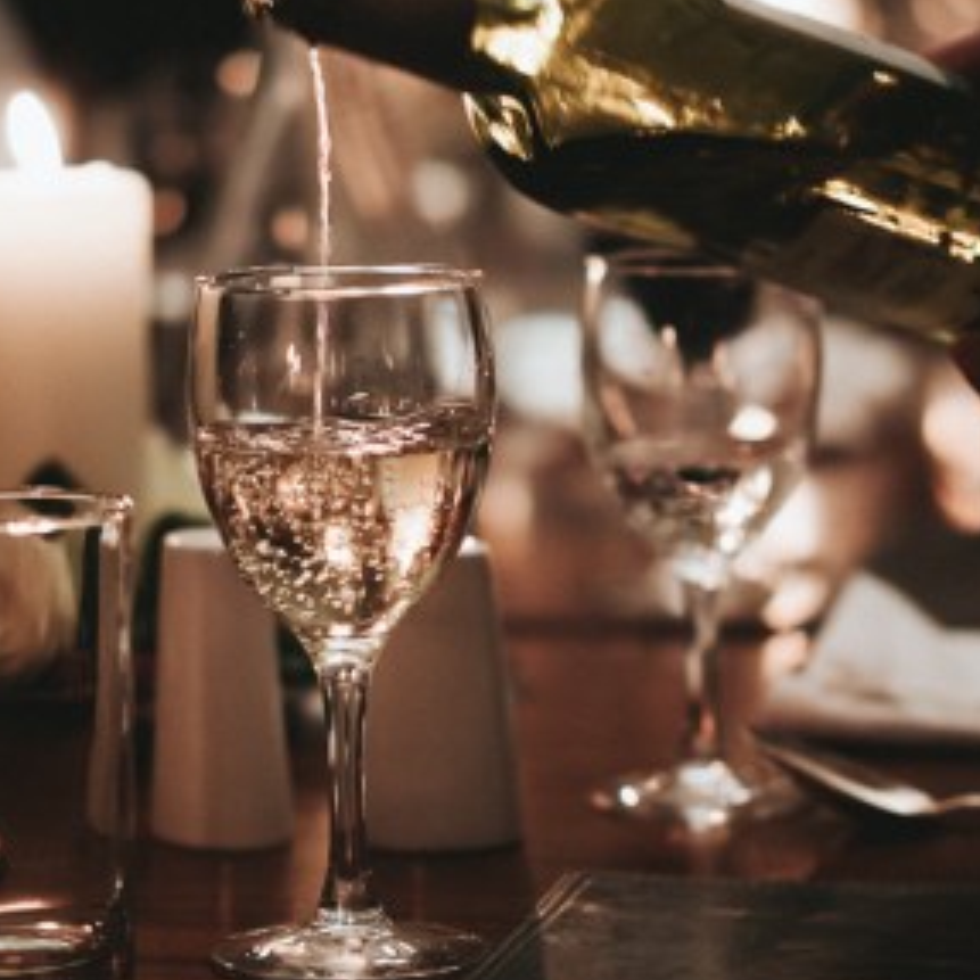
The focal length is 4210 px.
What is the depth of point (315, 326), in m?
0.98
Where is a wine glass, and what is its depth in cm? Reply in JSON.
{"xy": [339, 527], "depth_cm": 98.9}
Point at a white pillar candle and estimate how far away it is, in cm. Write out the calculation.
Pixel: (52, 319)
Opposite edges: (35, 107), (80, 483)
Span in pixels = sqrt((80 - 35)^2 + (483 - 107)^2) = 379 px
True span ≈ 11.4 cm
Depth = focal length * true span / span in pixels = 4210 * 11.4 / 379 = 126.6 cm
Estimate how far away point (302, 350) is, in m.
0.98
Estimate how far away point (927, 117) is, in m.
1.20
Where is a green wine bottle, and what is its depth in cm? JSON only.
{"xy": [698, 121], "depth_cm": 118.7}
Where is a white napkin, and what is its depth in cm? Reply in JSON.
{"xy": [968, 681], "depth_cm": 126.5}
